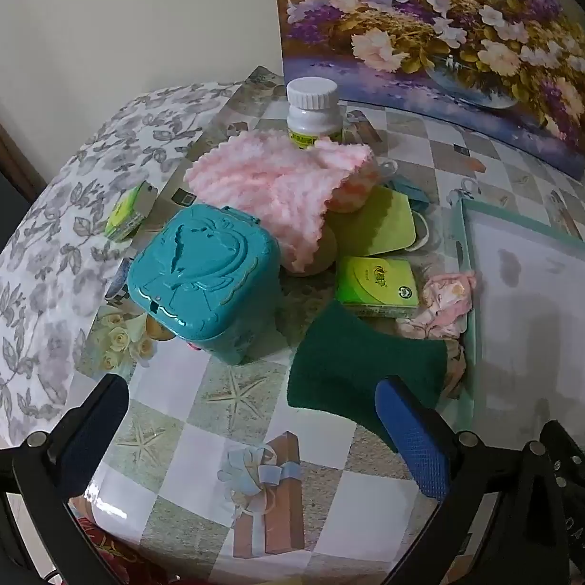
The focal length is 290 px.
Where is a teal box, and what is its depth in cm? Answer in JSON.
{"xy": [204, 276], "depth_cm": 15.8}
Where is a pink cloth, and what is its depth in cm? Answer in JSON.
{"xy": [257, 173], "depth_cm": 22.2}
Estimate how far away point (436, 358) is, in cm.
14.6
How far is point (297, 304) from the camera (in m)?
0.236
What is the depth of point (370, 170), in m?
0.183
